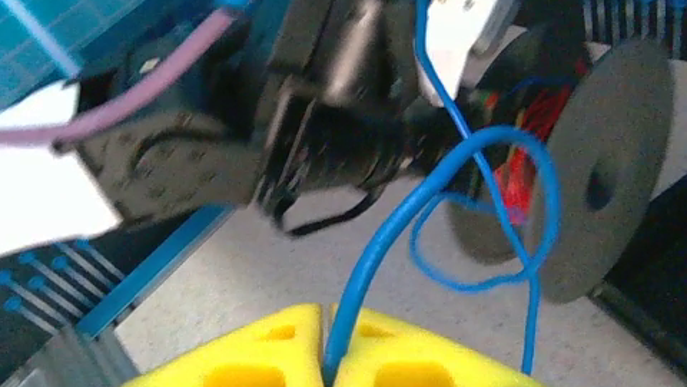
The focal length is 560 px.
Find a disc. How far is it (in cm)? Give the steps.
Position in the image: (608, 139)
Edge pixels: (555, 302), (642, 41)
Size in the image = √((642 - 555)² + (302 - 41)²) = 275 px
True size ≈ 19.2 cm
Distance = focal length · true size / size in the image = 560 · 19.2 / 275 = 39.1 cm
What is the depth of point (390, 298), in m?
0.610
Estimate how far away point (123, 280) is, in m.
0.810
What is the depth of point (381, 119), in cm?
30.1
